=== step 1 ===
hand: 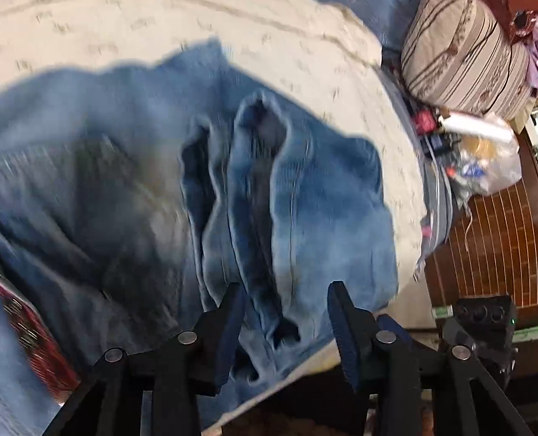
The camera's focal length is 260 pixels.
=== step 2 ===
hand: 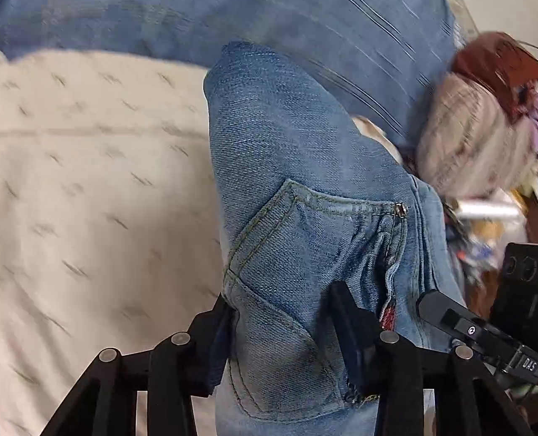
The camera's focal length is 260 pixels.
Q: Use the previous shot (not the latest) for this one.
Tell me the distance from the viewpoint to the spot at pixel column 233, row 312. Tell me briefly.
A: 9.4 cm or so.
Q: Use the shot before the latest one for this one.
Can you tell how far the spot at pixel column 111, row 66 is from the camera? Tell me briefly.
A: Roughly 12.6 cm from the viewpoint.
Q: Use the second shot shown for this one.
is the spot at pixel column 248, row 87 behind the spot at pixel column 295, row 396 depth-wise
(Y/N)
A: Y
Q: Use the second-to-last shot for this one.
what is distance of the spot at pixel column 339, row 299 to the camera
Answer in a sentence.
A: I'd estimate 10.0 cm.
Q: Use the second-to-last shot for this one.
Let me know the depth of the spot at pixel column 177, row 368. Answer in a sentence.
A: I'd say 6.3 cm.
